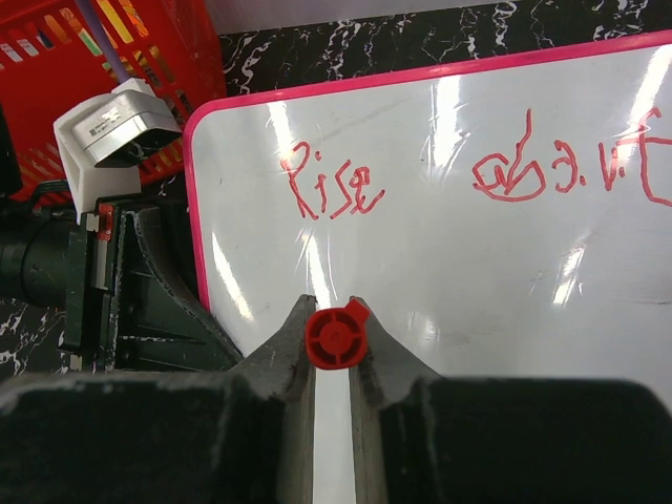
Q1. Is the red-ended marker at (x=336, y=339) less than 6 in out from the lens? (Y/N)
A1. Y

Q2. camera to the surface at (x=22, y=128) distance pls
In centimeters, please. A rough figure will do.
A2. The camera is 40 cm from the surface at (x=22, y=128).

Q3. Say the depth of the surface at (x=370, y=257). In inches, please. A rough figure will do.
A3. Roughly 9 in.

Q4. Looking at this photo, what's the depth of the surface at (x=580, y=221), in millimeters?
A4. 200 mm or so.

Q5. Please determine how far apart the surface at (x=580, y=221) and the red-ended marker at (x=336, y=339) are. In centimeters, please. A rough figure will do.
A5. roughly 16 cm

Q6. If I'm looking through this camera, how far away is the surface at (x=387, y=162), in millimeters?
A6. It's 219 mm away.

